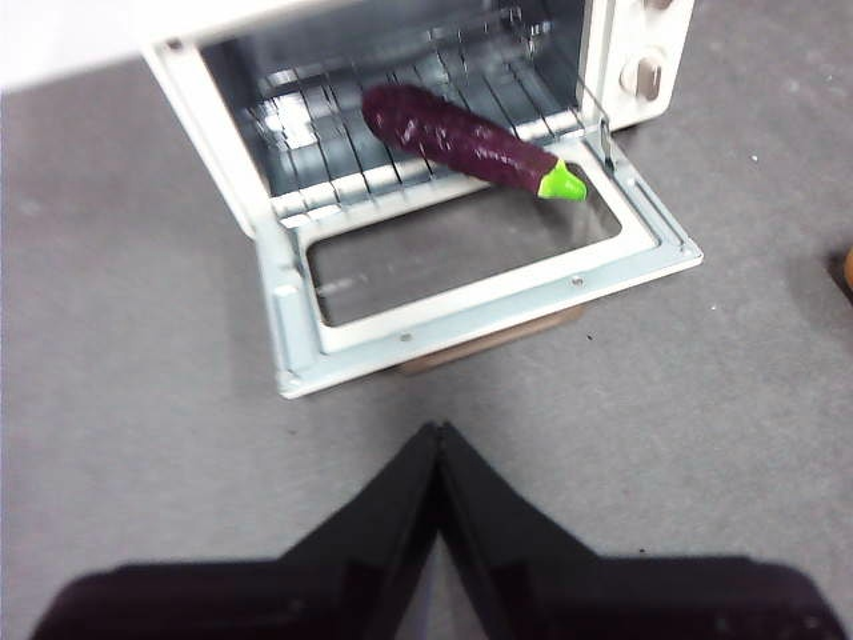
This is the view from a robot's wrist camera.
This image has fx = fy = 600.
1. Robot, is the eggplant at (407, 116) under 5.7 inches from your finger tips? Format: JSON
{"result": false}
